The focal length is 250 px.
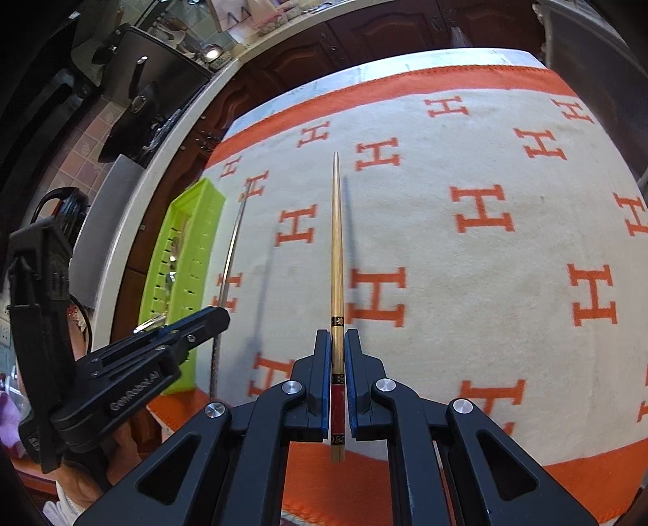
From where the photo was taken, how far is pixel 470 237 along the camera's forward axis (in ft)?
0.54

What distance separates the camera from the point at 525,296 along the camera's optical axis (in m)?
0.13

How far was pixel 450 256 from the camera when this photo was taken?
167 mm

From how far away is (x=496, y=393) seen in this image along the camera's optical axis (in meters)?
0.12

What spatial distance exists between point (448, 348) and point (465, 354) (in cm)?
1.3

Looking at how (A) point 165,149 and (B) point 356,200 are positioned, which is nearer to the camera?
(B) point 356,200

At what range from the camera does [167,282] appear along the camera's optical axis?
31.3 cm

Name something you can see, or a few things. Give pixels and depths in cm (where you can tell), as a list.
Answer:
- metal chopstick (230, 250)
- wooden chopstick (338, 242): 15.2 cm
- tray (203, 211): 29.8 cm

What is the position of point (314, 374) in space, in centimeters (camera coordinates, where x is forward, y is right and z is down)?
(8.9, -0.8, 3.7)

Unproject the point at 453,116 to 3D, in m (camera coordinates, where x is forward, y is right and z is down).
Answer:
(0.204, 0.128, -0.174)

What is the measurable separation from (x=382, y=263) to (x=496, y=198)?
0.364 feet

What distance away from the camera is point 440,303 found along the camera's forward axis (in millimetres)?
160

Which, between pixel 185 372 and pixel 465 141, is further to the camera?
pixel 185 372

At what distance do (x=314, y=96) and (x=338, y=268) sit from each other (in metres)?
0.38

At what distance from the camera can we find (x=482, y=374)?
0.13 metres

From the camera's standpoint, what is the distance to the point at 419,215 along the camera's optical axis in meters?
0.19

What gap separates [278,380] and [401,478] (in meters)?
0.17

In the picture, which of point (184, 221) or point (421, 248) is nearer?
point (421, 248)
